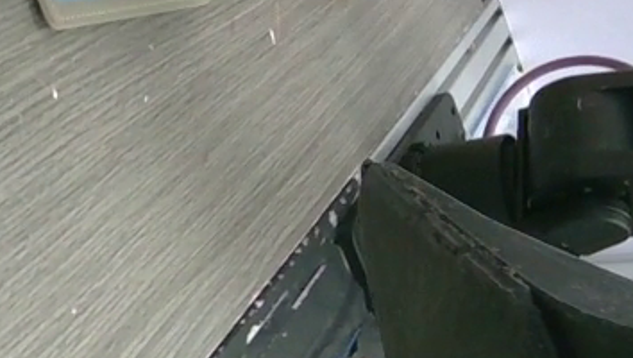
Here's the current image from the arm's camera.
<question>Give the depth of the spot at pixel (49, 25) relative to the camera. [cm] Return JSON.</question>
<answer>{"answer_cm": 27.3}</answer>
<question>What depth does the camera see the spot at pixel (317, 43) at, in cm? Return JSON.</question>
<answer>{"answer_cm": 44.6}</answer>
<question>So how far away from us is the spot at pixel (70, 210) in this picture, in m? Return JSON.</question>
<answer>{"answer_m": 0.272}</answer>
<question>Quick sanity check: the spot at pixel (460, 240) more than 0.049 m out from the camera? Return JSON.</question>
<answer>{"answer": true}</answer>
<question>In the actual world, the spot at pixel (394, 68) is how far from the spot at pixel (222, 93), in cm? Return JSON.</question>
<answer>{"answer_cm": 20.0}</answer>
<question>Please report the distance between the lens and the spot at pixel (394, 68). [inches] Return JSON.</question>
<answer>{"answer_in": 21.0}</answer>
